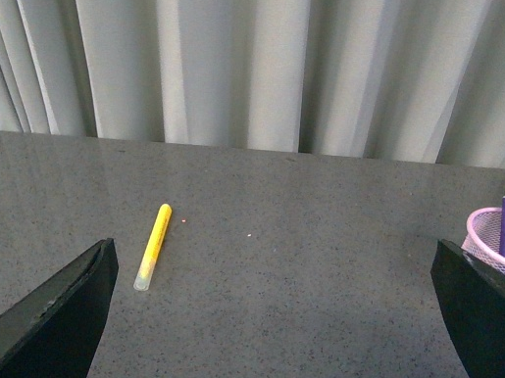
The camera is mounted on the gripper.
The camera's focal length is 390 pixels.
Getting the TCP in line with the yellow marker at [144, 274] takes 0.104 meters to the left and 0.229 meters down.
The remaining forward travel before the fingers are even with the yellow marker at [144, 274] is 0.226 meters.
